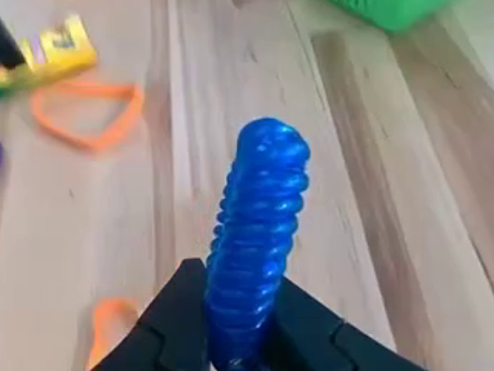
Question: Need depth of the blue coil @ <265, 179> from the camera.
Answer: Around 7.4 cm.

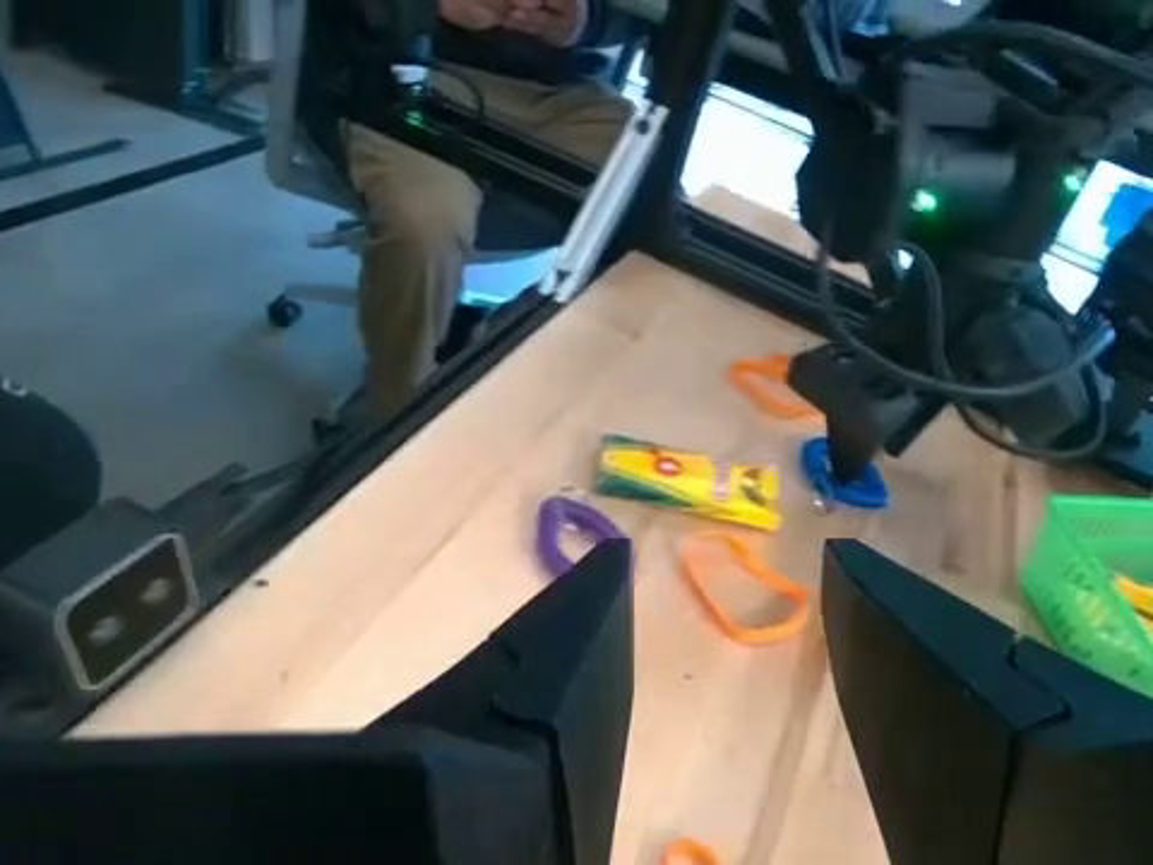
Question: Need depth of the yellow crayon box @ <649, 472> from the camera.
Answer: Around 39.3 cm.

